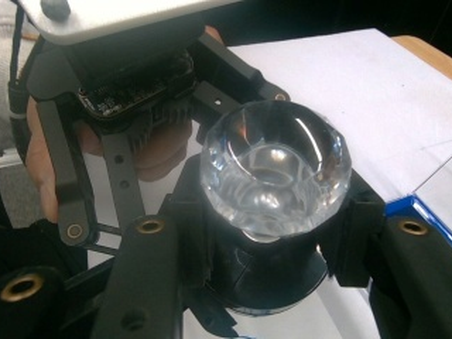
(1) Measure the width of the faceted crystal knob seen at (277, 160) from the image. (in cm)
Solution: 4.3
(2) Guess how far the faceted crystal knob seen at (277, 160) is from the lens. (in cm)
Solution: 9.0
